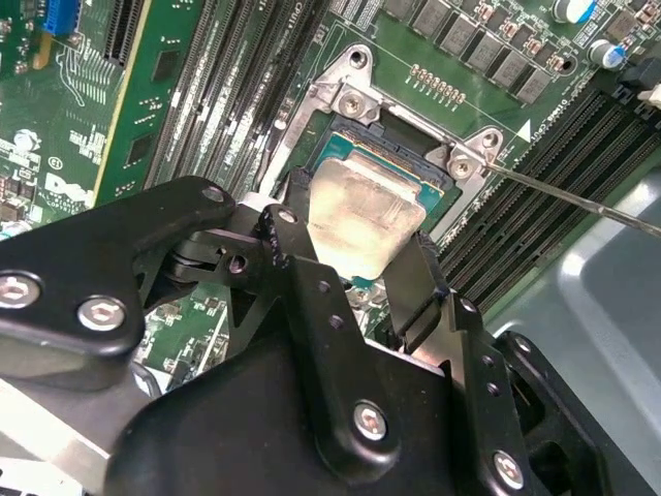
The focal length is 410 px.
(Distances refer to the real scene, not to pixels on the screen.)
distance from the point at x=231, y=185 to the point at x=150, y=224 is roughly 78mm
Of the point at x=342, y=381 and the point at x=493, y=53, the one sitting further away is the point at x=493, y=53.
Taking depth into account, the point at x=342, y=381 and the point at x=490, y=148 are 116mm apart.
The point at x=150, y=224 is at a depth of 83mm.
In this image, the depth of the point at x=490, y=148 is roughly 149mm.
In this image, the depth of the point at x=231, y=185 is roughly 159mm.
